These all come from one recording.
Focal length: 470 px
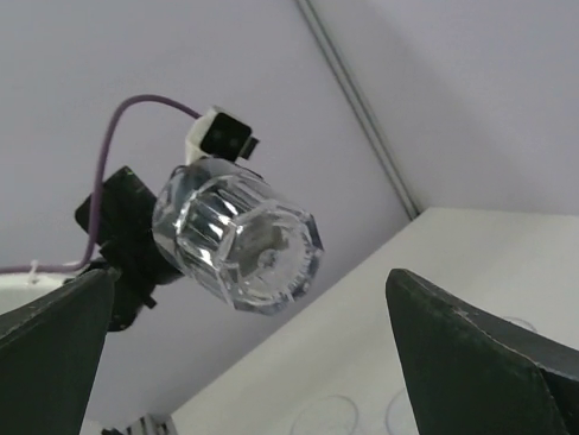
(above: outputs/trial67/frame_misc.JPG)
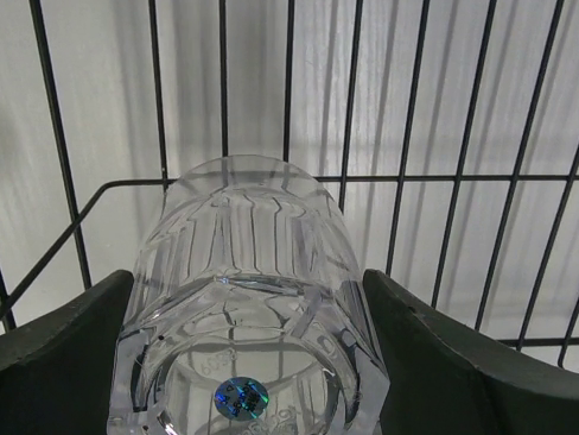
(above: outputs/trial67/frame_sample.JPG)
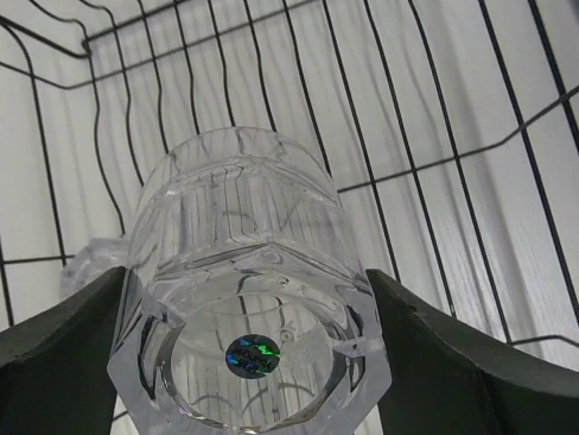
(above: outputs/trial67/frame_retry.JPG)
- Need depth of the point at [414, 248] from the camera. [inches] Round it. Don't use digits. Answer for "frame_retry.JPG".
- Twelve inches.
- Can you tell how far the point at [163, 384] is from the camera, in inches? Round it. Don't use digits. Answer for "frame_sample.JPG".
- Four inches.
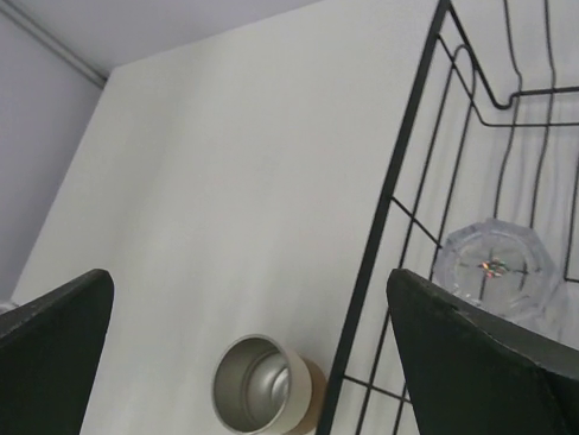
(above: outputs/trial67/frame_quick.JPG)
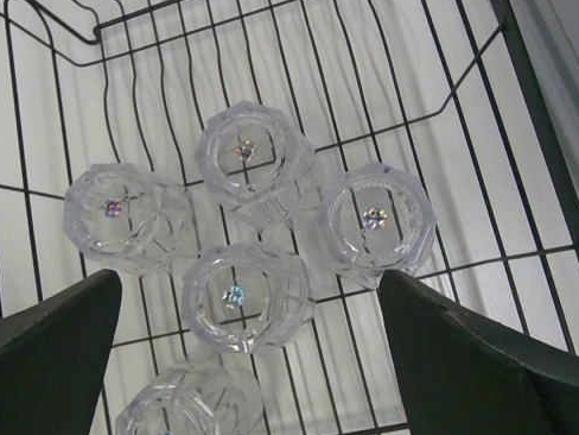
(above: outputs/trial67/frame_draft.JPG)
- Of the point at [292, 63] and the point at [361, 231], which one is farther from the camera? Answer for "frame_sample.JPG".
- The point at [361, 231].
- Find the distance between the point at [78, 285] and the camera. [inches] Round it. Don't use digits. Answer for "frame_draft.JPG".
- Five inches.
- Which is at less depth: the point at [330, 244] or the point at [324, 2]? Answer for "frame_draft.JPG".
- The point at [330, 244].
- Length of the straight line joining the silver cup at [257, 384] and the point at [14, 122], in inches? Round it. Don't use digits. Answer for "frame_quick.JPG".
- Twenty-nine inches.
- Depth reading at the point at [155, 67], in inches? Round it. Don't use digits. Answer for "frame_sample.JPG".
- Eight inches.
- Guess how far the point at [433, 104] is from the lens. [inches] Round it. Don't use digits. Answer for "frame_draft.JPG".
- Fifteen inches.
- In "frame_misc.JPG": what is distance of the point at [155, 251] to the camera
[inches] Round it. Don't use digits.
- Seventeen inches.
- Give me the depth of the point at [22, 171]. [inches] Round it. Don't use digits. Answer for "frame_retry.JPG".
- Fifteen inches.
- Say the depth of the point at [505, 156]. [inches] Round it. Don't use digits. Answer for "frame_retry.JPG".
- Twelve inches.
